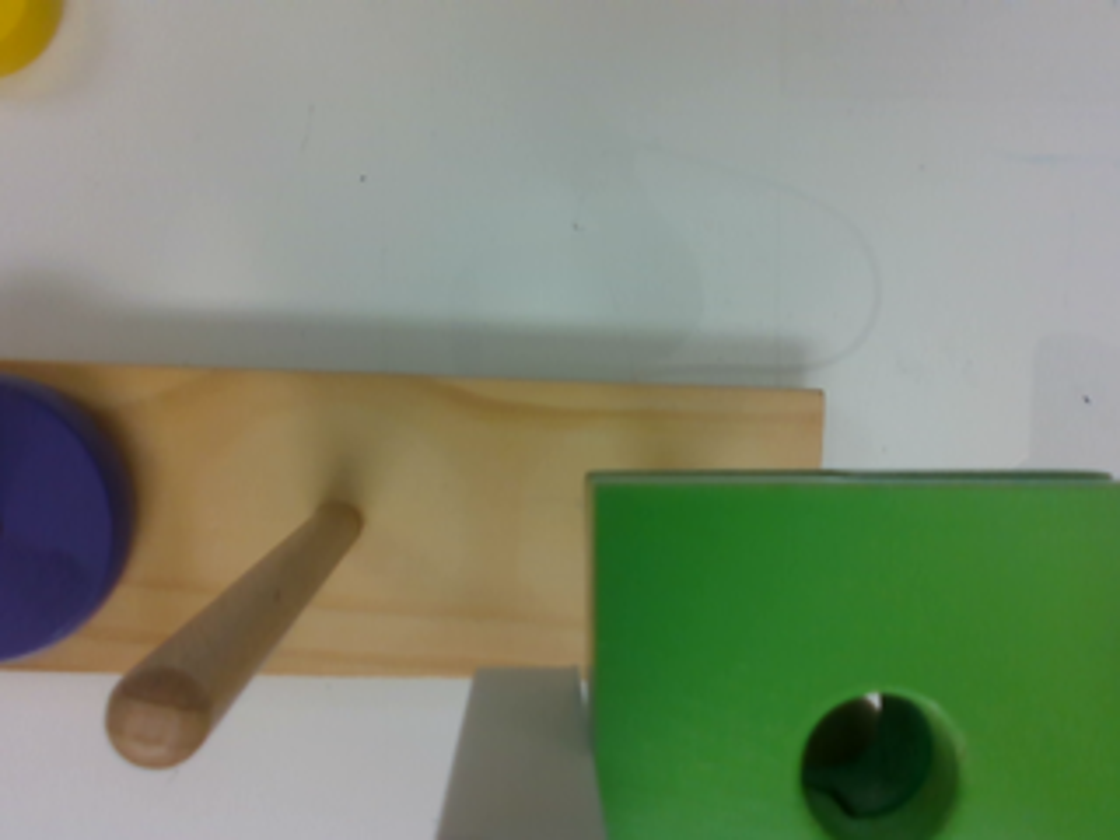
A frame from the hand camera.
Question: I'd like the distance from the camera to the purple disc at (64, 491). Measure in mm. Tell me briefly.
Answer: Roughly 284 millimeters.

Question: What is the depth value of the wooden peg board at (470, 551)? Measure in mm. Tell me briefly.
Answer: It's about 311 millimeters away.

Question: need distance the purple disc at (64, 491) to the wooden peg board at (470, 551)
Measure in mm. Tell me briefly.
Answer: It comes to 109 millimeters.

